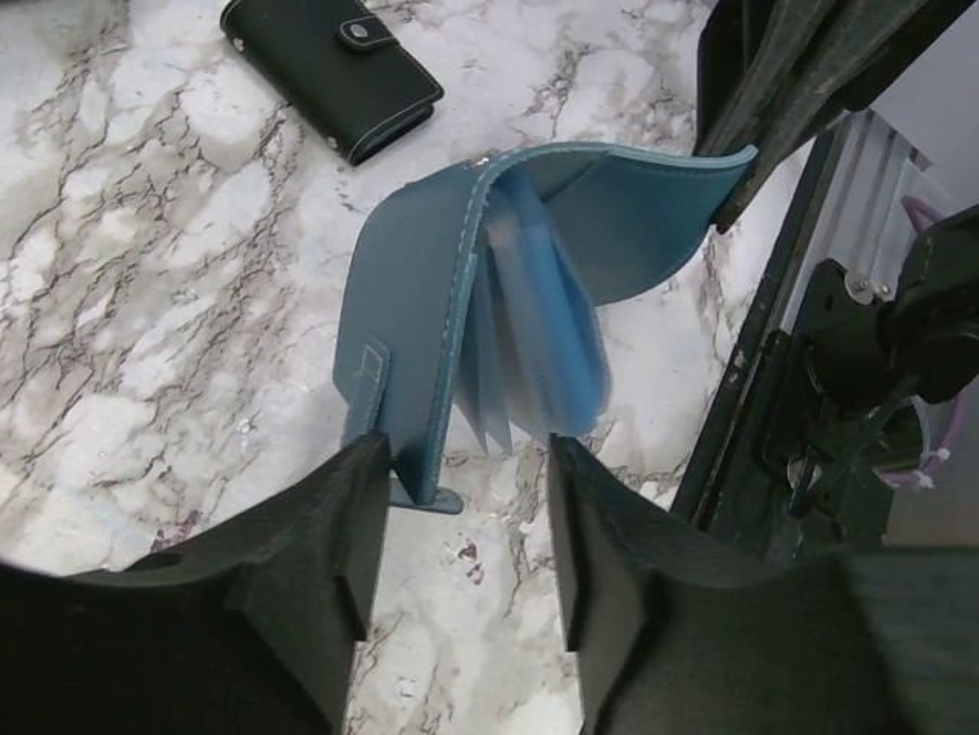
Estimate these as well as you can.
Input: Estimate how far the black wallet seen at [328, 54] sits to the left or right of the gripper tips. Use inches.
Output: 3.3 in to the left
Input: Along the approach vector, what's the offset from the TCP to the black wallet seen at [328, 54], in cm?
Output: 26.4 cm
